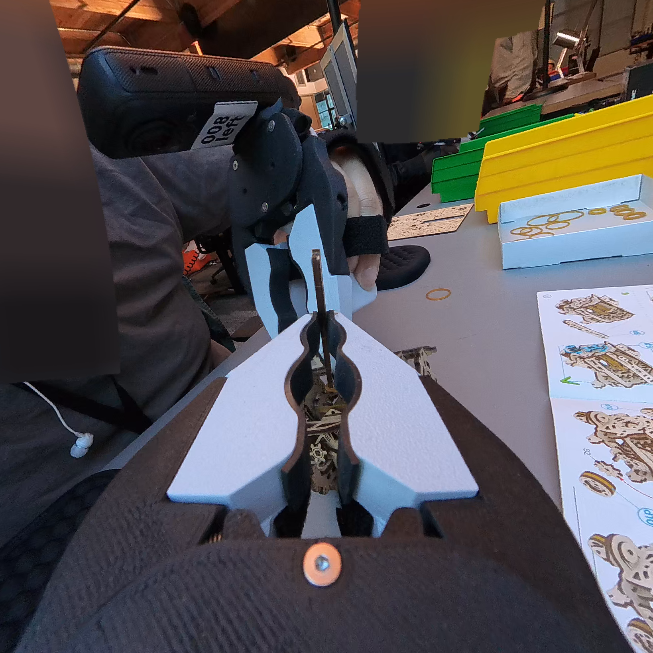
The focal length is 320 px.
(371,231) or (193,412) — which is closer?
(193,412)

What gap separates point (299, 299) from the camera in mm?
222

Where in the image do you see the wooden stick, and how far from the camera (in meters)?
(318,285), 0.140 meters

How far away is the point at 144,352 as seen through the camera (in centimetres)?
32.4

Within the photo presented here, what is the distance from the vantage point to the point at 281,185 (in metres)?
0.183

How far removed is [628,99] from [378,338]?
1108 mm

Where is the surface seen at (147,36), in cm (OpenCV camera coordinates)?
(-261.7, -420.5, 490.3)

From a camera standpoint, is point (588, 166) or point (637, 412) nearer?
point (637, 412)

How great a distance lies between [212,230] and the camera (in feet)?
1.435

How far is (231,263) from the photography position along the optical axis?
2.846 m

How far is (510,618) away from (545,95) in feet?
9.255

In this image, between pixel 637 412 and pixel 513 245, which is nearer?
pixel 637 412

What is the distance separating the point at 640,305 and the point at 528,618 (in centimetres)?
32.9

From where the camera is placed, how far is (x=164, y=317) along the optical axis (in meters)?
0.350

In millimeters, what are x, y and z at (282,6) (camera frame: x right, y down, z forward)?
(-601, -4308, 4572)

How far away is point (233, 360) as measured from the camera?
397mm

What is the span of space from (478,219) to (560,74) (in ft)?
15.230

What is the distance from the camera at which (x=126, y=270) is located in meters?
0.314
